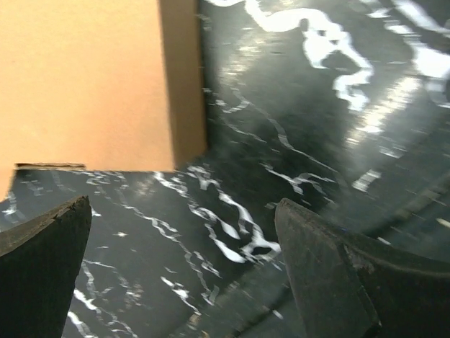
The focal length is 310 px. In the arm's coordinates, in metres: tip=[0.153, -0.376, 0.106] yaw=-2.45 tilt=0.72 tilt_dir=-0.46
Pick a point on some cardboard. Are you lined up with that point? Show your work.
Cardboard: pixel (65, 68)
Spot straight below the gripper: (223, 166)
Error right in the image ≈ -0.079 m
Error up in the image ≈ 0.067 m
Image right, in the arm's axes = (cos(yaw), sin(yaw)) = (cos(-2.45), sin(-2.45)) = (-0.770, -0.638)
Image up, in the arm's axes = (-sin(yaw), cos(yaw)) = (0.638, -0.770)
Move = error right × image right + error up × image up = -0.079 × (-0.770, -0.638) + 0.067 × (0.638, -0.770) = (0.104, -0.001) m
Target = tip + move = (0.153, -0.376) + (0.104, -0.001) = (0.257, -0.377) m
Distance to move = √(0.104² + (-0.001)²) = 0.104 m
Lined up (within 0.02 m)? 0.104 ≥ 0.02, so no
